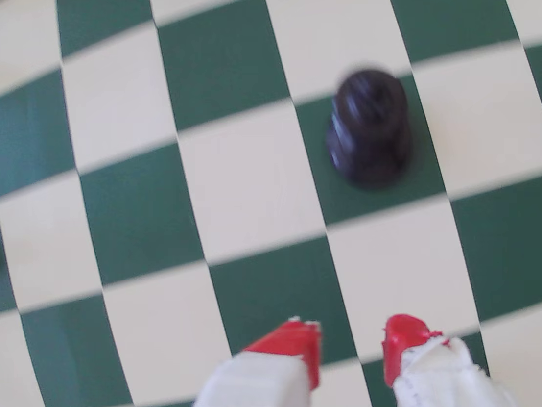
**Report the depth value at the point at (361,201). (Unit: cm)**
Roughly 17.1 cm from the viewpoint.

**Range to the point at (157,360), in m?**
Depth: 0.176 m.

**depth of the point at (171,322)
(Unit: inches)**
6.9 in from the camera.

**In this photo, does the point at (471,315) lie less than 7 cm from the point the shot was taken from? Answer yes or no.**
no

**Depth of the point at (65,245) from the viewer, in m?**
The camera is 0.182 m from the point at (65,245).

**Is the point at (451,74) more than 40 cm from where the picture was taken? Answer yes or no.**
no

